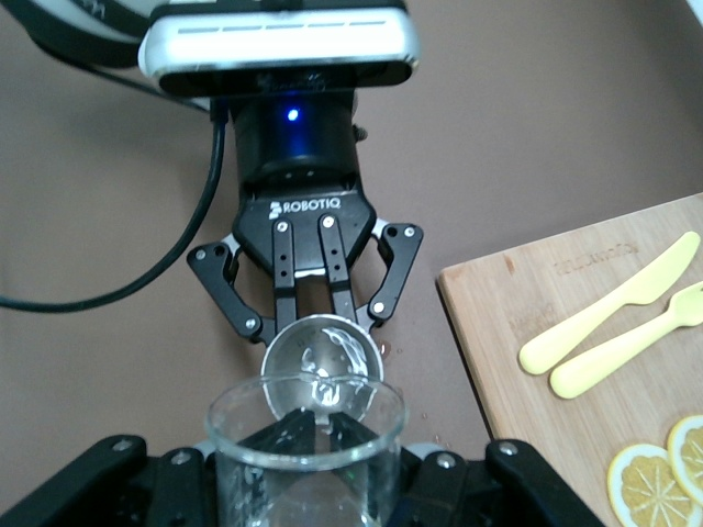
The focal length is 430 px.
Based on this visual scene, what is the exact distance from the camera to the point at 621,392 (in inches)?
11.52

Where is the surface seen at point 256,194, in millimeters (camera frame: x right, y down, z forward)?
(-50, -36, 216)

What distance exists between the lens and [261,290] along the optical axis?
1.100ft

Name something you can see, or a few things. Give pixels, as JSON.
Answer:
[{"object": "clear glass", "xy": [307, 445]}]

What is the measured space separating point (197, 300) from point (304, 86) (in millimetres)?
213

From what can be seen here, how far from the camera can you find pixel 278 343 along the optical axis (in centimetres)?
18.7

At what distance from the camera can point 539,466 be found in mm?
100

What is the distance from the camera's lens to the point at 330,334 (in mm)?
193

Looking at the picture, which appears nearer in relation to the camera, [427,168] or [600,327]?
[600,327]

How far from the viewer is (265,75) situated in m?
0.168

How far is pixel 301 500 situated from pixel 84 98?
0.432m

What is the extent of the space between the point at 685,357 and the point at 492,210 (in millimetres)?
173

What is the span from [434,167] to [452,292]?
11.7cm

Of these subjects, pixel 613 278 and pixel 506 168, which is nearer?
pixel 613 278

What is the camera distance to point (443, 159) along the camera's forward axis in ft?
1.211

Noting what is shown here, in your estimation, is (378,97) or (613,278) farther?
(378,97)

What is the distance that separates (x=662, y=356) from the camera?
300mm

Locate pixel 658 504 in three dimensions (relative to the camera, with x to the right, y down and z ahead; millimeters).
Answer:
(194, 153, 269)
